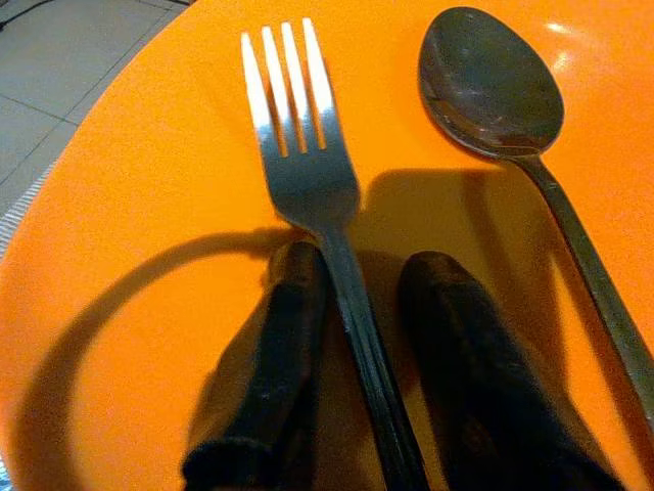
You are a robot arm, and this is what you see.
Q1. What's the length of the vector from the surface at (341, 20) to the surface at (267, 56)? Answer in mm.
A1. Around 27 millimetres

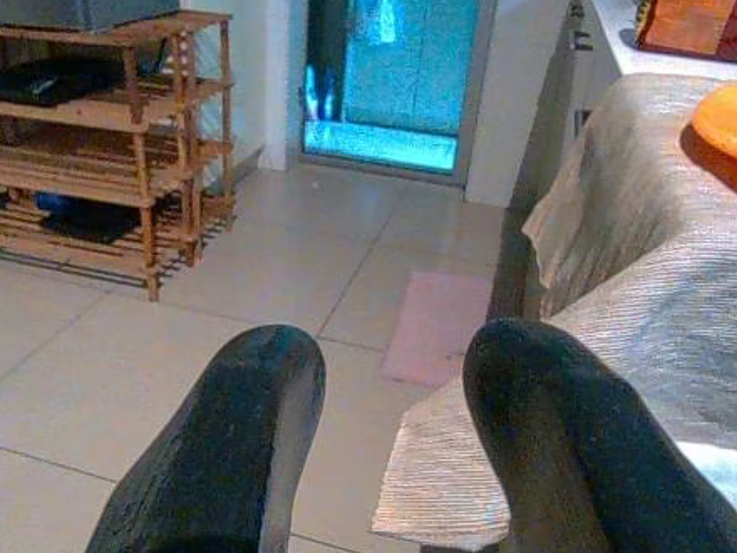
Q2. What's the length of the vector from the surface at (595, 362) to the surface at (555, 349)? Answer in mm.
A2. Around 5 millimetres

